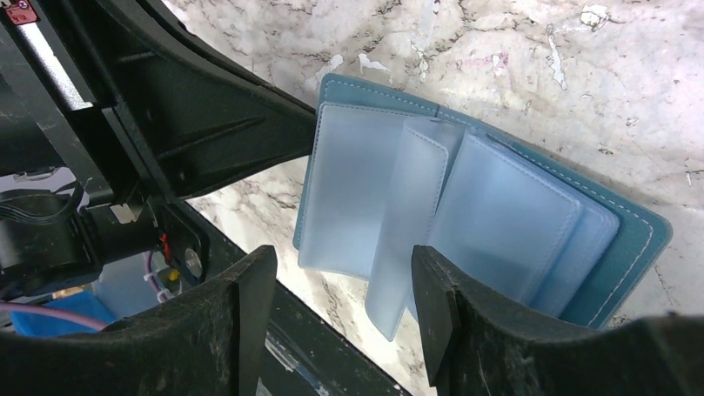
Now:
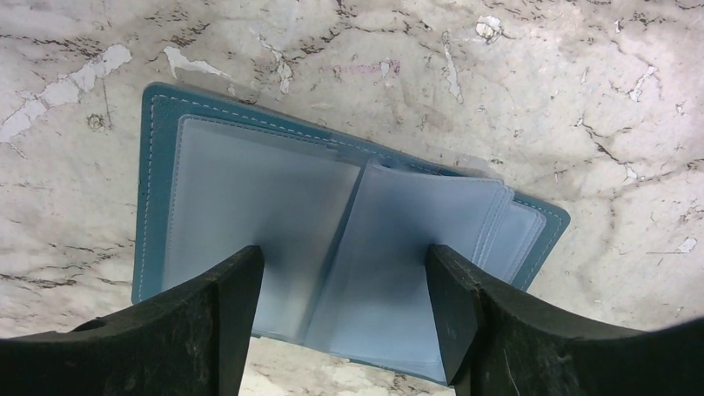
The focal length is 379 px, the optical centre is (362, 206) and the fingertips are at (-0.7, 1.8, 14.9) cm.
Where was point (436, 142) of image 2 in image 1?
[539, 126]
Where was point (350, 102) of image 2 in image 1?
[467, 89]
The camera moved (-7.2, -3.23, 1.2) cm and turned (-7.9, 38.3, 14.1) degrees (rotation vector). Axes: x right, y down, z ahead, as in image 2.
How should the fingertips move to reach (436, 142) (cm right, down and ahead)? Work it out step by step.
Same point in image 1: (539, 126)
Lens distortion: small
Corrected for the turn = (539, 126) rotated by (7.9, -38.3, -14.1) degrees = (245, 65)
Disparity in x = 245 − 436 = -191 px
Pixels from centre = 245 − 362 = -117 px
Depth = (focal length × move right − pixels from centre × move ahead) ÷ disparity = (379 × (-7.2) − (-117) × 1.2) ÷ (-191) = (-2728.8 − (-140.4)) ÷ (-191) = -2588.4 ÷ (-191) = 13.6 cm
Right of the camera = (x − centre x) × depth ÷ focal length = (436 − 362) × 13.6 ÷ 379 = 2.7 cm
Down from the camera = (y − centre y) × depth ÷ focal length = (142 − 206) × 13.6 ÷ 379 = -2.3 cm
Offset = (right, down, depth) − fingertips = (2.7, -2.3, 13.6) − (-0.7, 1.8, 14.9) = (3.4, -4.1, -1.3) cm
Between the fingers? no
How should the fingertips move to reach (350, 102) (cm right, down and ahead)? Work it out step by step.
Same point in image 1: (467, 89)
Lens distortion: small
Corrected for the turn = (467, 89) rotated by (7.9, -38.3, -14.1) degrees = (158, 25)
Disparity in x = 158 − 350 = -192 px
Pixels from centre = 158 − 362 = -204 px
Depth = (focal length × move right − pixels from centre × move ahead) ÷ disparity = (379 × (-7.2) − (-204) × 1.2) ÷ (-192) = (-2728.8 − (-244.8)) ÷ (-192) = -2484 ÷ (-192) = 12.9 cm
Right of the camera = (x − centre x) × depth ÷ focal length = (350 − 362) × 12.9 ÷ 379 = -0.4 cm
Down from the camera = (y − centre y) × depth ÷ focal length = (102 − 206) × 12.9 ÷ 379 = -3.5 cm
Offset = (right, down, depth) − fingertips = (-0.4, -3.5, 12.9) − (-0.7, 1.8, 14.9) = (0.3, -5.3, -2.0) cm
Between the fingers? no
